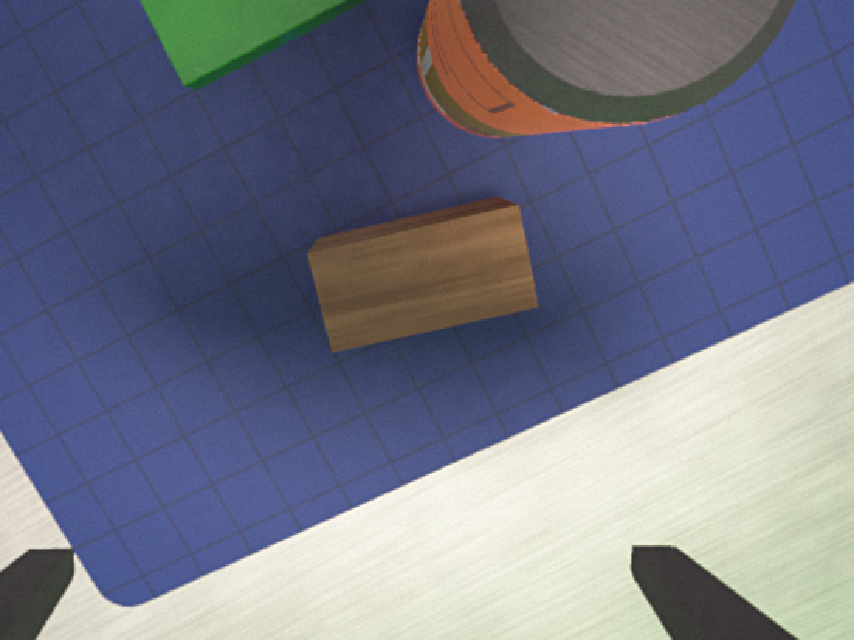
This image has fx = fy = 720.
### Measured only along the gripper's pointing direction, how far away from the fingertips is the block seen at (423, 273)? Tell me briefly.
Around 8.5 centimetres forward.

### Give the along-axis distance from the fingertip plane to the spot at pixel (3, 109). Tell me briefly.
12.8 centimetres or so.

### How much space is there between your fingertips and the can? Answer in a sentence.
It measures 10.3 centimetres.

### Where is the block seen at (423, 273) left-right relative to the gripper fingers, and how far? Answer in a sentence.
My estimate is 2.1 centimetres to the right.

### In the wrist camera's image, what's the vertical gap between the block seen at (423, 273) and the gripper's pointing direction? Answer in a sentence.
That's 4.0 centimetres up, gripper frame.

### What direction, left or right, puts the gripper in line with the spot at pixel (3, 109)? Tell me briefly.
Left, as far as I can tell.

